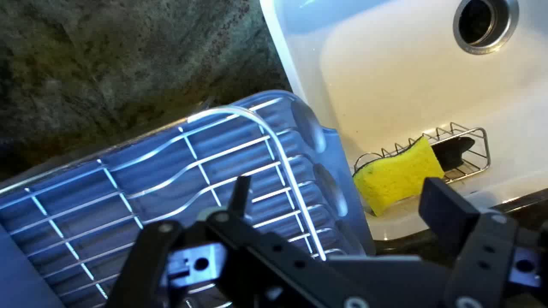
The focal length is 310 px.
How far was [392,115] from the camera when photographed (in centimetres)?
58.7

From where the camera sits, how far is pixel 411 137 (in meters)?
0.601

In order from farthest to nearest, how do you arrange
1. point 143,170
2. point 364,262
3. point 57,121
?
point 57,121, point 143,170, point 364,262

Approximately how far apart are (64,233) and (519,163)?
611mm

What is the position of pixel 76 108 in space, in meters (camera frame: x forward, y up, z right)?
(0.352, 0.052, -0.224)

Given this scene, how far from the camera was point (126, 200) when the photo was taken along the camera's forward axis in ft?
1.113

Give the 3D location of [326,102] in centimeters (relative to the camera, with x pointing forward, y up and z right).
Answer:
(56.4, 9.4, 9.0)

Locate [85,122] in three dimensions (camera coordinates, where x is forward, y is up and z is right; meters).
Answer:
(0.357, 0.037, -0.216)

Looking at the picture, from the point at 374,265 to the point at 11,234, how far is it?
1.359ft

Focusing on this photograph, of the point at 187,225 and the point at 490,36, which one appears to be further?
the point at 490,36

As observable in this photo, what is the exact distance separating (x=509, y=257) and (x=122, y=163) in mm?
327

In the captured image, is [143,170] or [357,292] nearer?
[357,292]

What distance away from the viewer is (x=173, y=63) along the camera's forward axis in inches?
13.35

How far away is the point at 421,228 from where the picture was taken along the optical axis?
1.425 ft

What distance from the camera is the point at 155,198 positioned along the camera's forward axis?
1.118ft

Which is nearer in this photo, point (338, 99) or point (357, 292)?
point (357, 292)

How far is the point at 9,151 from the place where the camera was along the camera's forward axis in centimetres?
36.5

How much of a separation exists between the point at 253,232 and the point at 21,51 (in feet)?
1.225

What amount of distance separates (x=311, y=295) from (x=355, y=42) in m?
0.540

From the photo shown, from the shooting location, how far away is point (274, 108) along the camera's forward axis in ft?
1.042

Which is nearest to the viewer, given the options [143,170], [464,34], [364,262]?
[364,262]

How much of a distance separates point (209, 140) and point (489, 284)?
0.278 m

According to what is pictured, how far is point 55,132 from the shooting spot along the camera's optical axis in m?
0.360
